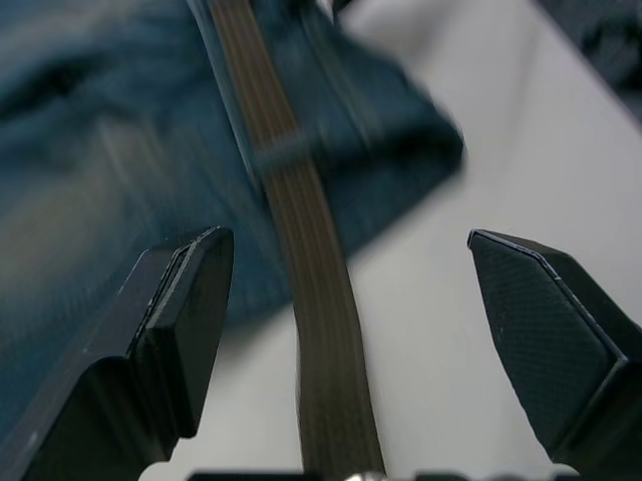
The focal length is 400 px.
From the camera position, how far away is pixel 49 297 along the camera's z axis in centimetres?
21.6

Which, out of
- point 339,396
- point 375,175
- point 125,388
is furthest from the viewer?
point 375,175

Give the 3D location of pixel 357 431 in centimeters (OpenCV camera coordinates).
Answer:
(1.5, 7.8, 16.2)

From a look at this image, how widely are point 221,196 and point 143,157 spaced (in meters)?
0.073

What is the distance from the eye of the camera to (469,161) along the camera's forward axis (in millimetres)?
228

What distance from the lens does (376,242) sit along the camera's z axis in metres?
0.208

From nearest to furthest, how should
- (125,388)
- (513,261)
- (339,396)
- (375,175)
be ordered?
(125,388) < (513,261) < (339,396) < (375,175)

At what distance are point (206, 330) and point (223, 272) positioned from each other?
0.057 feet

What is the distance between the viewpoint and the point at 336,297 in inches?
7.56

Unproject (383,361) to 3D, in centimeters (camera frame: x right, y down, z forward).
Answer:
(2.8, 5.4, 17.6)

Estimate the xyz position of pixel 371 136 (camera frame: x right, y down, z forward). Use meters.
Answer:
(0.029, -0.058, 0.223)

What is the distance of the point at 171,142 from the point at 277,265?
0.123 metres

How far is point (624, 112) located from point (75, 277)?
0.338 metres

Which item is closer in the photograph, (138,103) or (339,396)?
(339,396)

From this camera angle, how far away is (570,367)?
0.065 meters

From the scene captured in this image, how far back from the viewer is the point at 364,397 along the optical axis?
0.555 feet

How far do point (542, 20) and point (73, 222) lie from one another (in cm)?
36.5

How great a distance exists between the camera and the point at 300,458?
160mm

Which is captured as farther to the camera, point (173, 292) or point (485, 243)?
point (485, 243)

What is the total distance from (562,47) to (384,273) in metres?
0.226

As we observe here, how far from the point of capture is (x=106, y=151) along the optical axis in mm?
268

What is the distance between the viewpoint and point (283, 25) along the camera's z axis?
0.934 feet

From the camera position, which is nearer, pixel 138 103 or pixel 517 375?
pixel 517 375
